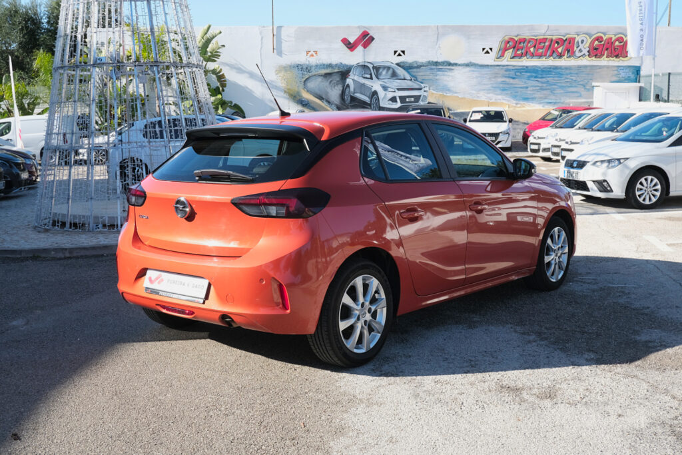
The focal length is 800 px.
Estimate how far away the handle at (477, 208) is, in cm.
526.8
